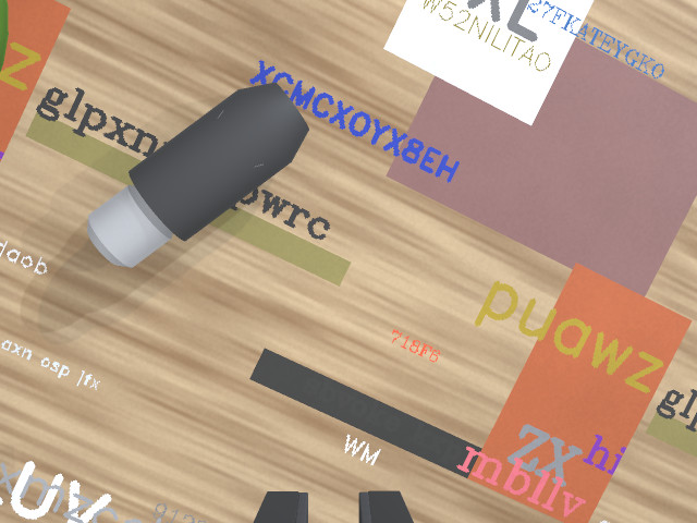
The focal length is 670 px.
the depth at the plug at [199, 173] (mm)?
about 128 mm
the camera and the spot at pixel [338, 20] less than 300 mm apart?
yes
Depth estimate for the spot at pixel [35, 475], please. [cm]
about 14.9 cm
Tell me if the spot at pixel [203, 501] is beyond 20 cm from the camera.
no
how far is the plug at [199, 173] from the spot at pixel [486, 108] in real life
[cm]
about 6.5 cm
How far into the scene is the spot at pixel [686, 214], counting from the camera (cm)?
about 15.5 cm
